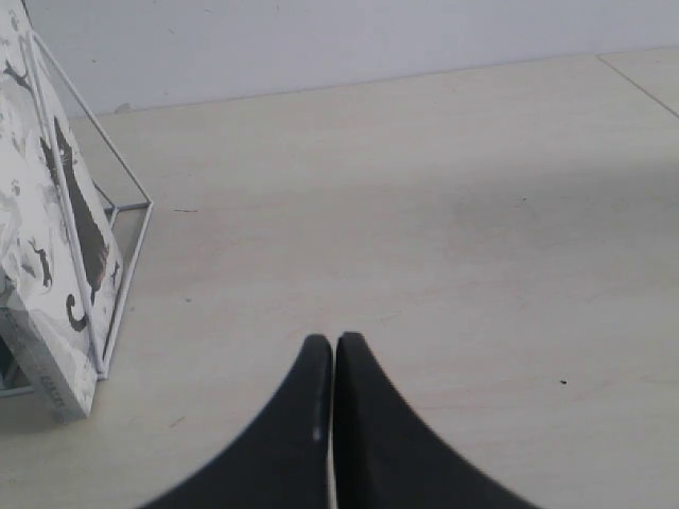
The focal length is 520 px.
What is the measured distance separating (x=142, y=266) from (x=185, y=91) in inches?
12.24

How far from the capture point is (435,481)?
0.212 feet

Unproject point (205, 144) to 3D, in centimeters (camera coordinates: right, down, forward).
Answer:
(-14.4, -9.4, 56.7)

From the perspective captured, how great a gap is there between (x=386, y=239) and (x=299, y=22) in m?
0.328

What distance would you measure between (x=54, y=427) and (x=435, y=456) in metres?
0.307

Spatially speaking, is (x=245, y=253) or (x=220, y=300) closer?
(x=220, y=300)

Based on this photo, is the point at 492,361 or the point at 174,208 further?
the point at 174,208

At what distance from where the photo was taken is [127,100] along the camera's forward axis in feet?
2.135

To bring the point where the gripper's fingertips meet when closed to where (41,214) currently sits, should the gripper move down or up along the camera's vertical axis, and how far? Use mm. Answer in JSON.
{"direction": "up", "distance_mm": 41}

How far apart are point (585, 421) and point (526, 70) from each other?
477 mm

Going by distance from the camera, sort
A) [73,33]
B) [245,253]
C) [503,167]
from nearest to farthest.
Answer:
[245,253]
[503,167]
[73,33]

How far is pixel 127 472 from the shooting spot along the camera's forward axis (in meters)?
0.281

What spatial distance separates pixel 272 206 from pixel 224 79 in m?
0.257

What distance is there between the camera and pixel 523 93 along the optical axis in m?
0.589

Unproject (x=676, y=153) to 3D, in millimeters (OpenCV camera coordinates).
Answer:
(298, -69, 465)

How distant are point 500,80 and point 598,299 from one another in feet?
1.184

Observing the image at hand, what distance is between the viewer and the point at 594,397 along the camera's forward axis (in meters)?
0.287

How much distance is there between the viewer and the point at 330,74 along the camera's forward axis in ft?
2.128

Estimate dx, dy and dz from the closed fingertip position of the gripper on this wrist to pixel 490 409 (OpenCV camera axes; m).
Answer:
(0.084, 0.065, 0.167)

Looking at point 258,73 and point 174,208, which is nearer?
point 174,208

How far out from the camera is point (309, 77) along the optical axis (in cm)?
64.9

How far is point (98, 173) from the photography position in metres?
0.540

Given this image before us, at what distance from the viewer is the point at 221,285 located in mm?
388

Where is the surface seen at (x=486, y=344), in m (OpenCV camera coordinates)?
(0.091, 0.069, 0.322)

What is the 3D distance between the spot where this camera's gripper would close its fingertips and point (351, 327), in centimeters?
22.6

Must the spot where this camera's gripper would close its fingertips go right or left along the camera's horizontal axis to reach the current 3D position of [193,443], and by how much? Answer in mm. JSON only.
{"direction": "left", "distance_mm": 79}

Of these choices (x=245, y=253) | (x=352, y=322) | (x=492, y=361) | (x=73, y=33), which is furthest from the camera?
(x=73, y=33)
